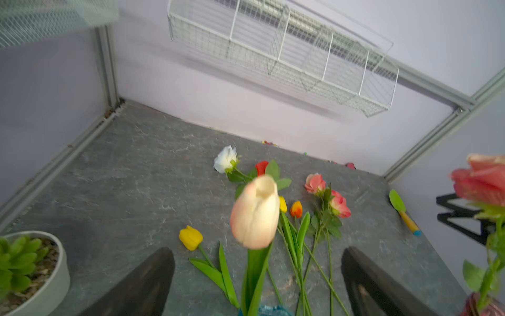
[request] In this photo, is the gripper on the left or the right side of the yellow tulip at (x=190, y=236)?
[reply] right
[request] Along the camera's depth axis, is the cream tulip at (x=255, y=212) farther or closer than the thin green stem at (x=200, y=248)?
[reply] closer
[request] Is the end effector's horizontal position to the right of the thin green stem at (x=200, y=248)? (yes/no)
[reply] yes
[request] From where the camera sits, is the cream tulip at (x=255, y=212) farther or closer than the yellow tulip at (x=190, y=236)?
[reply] closer
